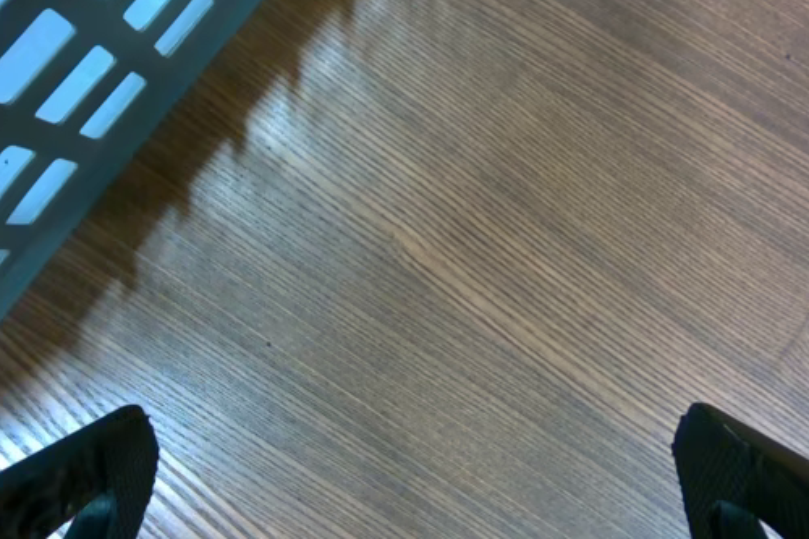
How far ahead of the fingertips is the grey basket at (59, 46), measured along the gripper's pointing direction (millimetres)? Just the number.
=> 74
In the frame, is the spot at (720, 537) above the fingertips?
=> no
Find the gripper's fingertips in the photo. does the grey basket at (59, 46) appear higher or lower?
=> higher
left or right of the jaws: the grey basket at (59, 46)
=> left
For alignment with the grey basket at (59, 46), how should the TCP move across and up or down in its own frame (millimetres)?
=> 94 to the left, 60 up
